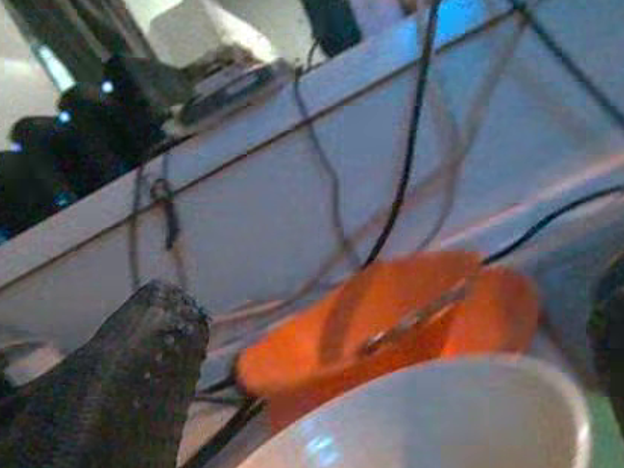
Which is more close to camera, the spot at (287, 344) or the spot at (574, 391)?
spot at (574, 391)

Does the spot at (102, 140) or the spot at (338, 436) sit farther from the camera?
spot at (102, 140)

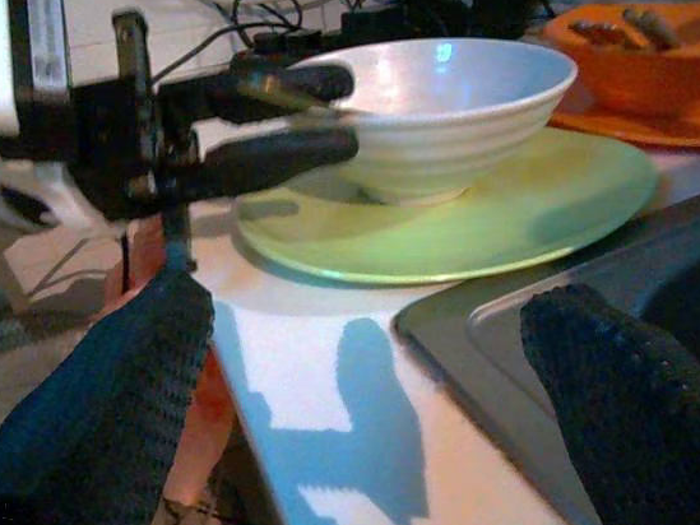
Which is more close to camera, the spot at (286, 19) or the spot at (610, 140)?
spot at (610, 140)

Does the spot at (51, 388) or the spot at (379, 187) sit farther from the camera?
spot at (379, 187)

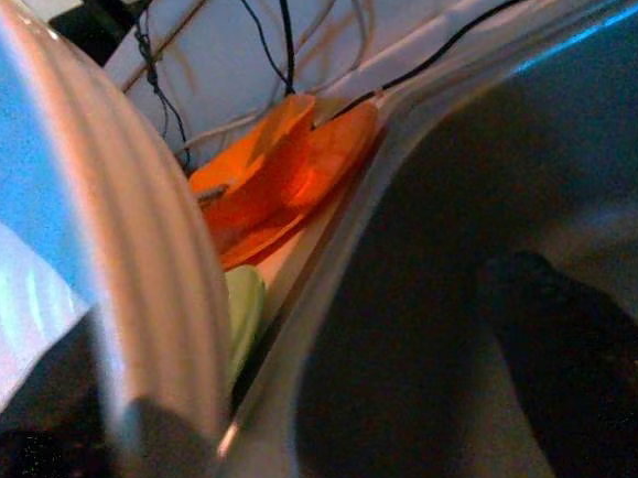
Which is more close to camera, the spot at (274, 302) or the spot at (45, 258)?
spot at (45, 258)

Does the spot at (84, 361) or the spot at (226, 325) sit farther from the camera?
spot at (226, 325)

